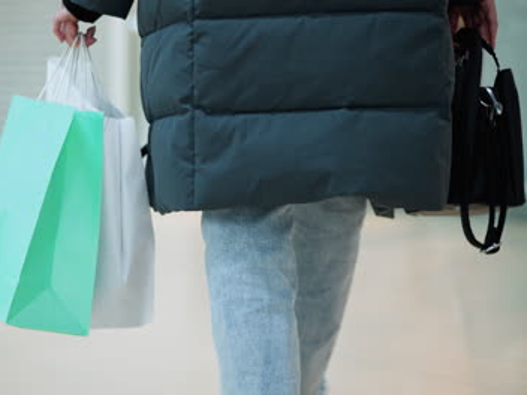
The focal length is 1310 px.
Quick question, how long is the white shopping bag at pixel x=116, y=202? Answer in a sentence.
I'd guess 0.49m.

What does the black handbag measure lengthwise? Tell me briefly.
About 0.37m.

